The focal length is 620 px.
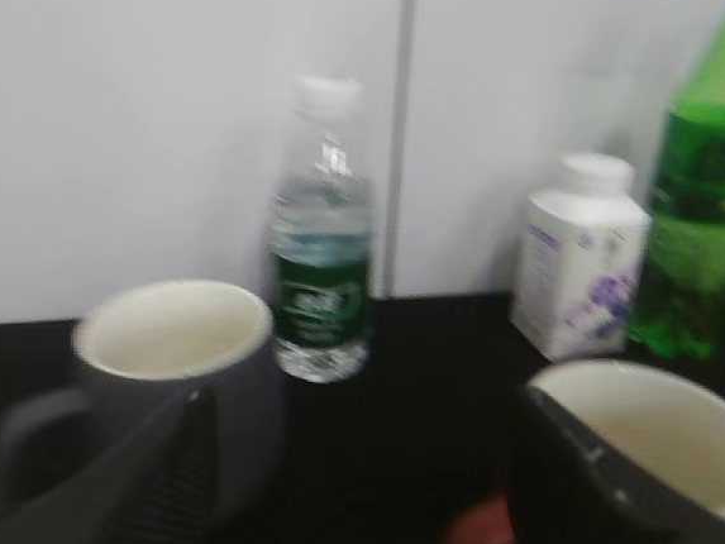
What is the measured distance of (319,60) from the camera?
0.379 m

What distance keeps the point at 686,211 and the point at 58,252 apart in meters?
0.390

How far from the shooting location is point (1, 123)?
1.195 ft

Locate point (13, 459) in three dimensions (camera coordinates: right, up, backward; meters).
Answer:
(-0.135, -0.073, -0.240)

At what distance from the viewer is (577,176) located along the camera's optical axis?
14.68 inches

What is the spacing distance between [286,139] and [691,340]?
28.7cm

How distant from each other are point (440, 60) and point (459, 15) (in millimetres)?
27

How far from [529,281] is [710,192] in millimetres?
113

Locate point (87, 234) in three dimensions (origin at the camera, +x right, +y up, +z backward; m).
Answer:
(-0.180, 0.024, -0.404)

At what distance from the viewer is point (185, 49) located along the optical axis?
36.3 centimetres

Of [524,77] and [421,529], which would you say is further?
[524,77]

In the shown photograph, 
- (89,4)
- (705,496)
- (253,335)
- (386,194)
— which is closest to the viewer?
(705,496)

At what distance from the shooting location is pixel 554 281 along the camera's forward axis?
0.385 m

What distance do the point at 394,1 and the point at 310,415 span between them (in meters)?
0.245

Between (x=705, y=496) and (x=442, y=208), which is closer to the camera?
(x=705, y=496)

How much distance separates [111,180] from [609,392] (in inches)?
12.24

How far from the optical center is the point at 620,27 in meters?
0.405

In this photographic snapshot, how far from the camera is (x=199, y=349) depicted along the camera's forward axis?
281mm

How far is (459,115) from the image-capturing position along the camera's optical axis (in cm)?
41.1

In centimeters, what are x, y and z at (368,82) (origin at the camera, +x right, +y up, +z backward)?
(0.4, 11.9, -39.0)

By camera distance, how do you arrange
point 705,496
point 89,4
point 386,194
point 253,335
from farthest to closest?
point 386,194 > point 89,4 > point 253,335 > point 705,496

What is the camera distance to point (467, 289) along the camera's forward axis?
0.472 meters

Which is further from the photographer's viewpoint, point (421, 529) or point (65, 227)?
point (65, 227)
